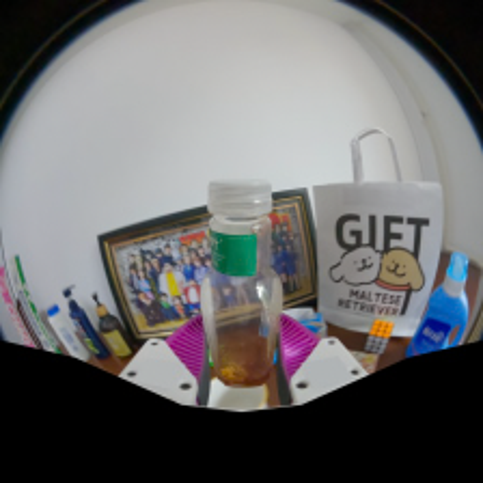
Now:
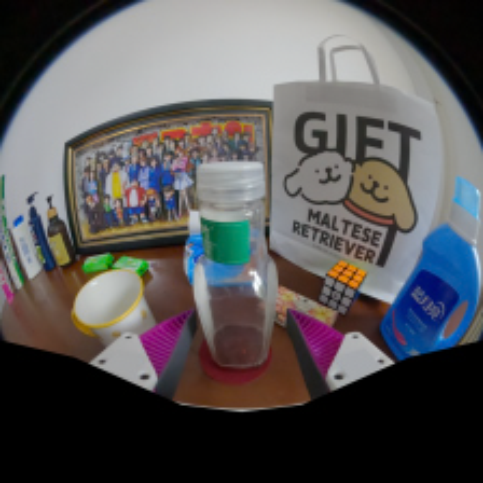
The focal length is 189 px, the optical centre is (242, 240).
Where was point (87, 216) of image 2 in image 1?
[141, 311]
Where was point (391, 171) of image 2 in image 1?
[407, 255]
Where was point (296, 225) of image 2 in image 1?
[341, 301]
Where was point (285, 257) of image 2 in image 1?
[333, 323]
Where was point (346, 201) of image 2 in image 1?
[377, 280]
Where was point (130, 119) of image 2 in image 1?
[174, 219]
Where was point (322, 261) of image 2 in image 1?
[362, 322]
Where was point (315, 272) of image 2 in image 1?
[358, 330]
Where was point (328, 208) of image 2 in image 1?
[364, 287]
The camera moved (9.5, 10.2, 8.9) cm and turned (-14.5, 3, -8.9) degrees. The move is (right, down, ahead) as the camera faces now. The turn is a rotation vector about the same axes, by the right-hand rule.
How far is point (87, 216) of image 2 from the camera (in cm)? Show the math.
Same point in image 1: (141, 311)
Lens distortion: too large to triangulate
Depth ≈ 37.2 cm
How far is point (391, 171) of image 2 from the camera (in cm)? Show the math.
Same point in image 1: (407, 255)
Lens distortion: too large to triangulate
Depth ≈ 17.9 cm
